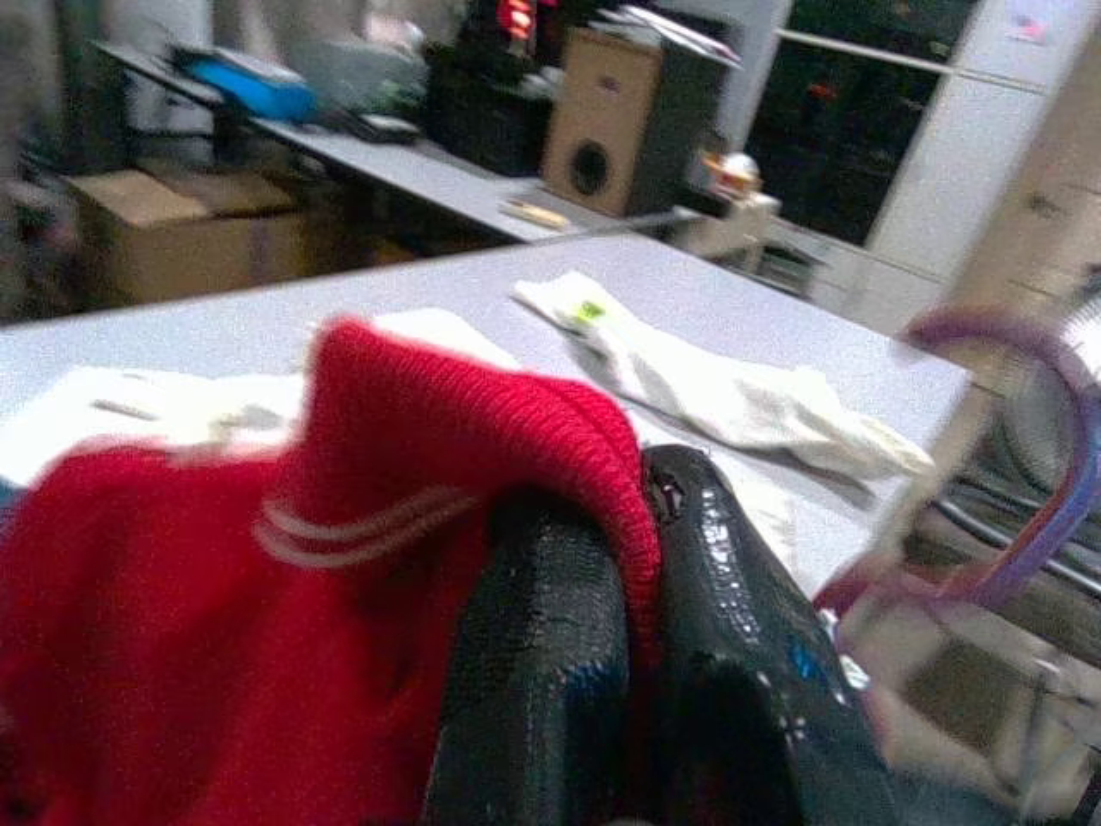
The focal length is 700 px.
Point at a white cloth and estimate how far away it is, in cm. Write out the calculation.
Location: (750, 405)
Opposite edges: (530, 307), (926, 471)
Size in pixels = sqrt((926 - 530)**2 + (471 - 307)**2) = 429 px
True size ~ 50.2 cm
Depth = focal length * true size / size in pixels = 700 * 50.2 / 429 = 81.9 cm
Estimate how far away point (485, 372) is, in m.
0.074
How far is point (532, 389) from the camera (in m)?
0.073
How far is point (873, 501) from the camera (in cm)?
72.5
